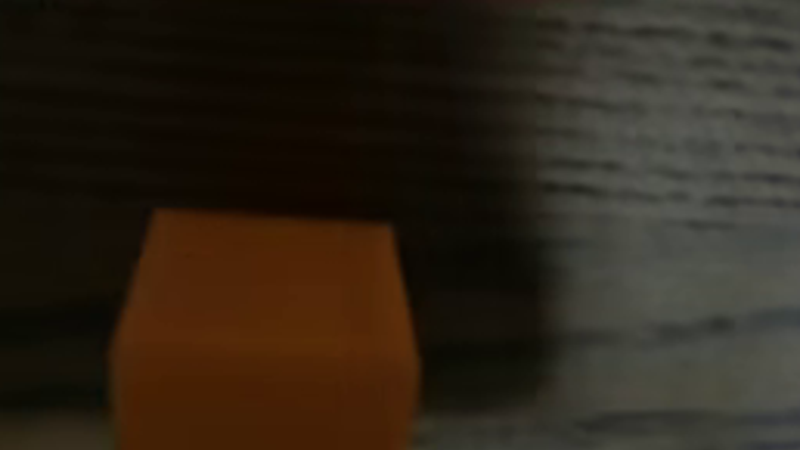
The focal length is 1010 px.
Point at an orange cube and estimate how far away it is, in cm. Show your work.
Location: (265, 358)
Opposite edges: (113, 390), (414, 407)
Span in the image = √((414 − 113)² + (407 − 390)²) = 301 px
True span ≈ 2.5 cm
Depth = focal length × true span ÷ span in the image = 1010 × 2.5 ÷ 301 = 8.4 cm
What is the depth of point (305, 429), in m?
0.085
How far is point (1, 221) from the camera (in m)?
0.106
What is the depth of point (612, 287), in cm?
11.0
